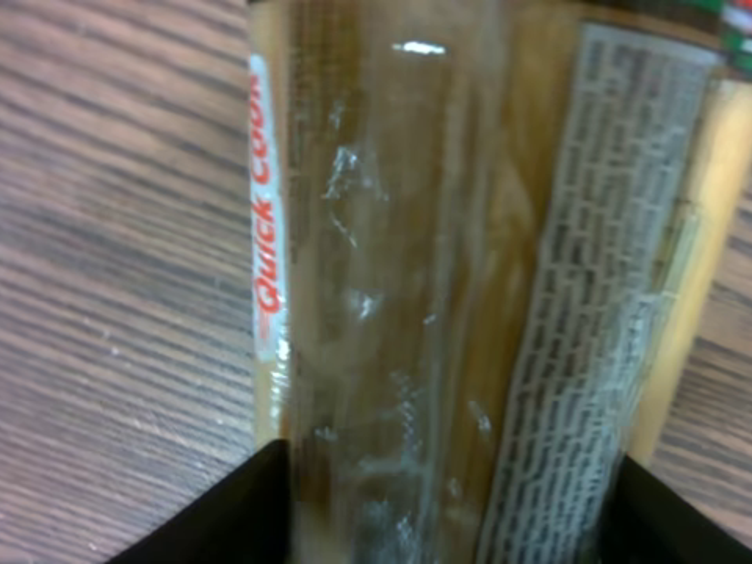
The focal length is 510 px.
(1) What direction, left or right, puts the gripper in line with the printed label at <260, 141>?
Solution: Left
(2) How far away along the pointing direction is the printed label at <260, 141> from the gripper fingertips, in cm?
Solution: 2.0 cm
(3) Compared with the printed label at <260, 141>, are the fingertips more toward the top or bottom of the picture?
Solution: Bottom
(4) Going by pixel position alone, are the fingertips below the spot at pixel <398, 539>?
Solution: No
